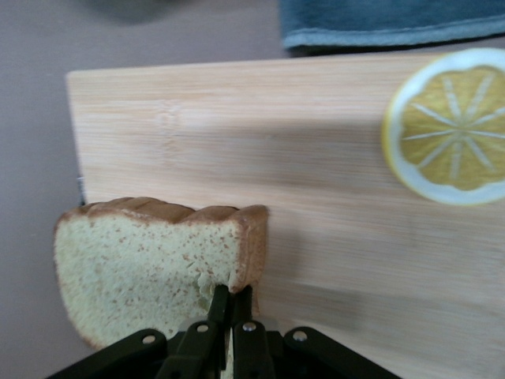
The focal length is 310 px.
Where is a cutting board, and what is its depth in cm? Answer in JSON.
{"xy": [393, 272], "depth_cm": 14.3}
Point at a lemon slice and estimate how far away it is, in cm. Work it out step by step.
Position in the image: (444, 124)
Endpoints: (443, 56), (443, 202)
Size in pixels = 202 − 56 = 146 px
True size ≈ 5.7 cm
Distance from the camera = focal length × true size ÷ size in pixels = 310 × 5.7 ÷ 146 = 12.1 cm
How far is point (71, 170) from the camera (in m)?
0.210
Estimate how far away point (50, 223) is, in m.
0.230
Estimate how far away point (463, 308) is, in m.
0.136
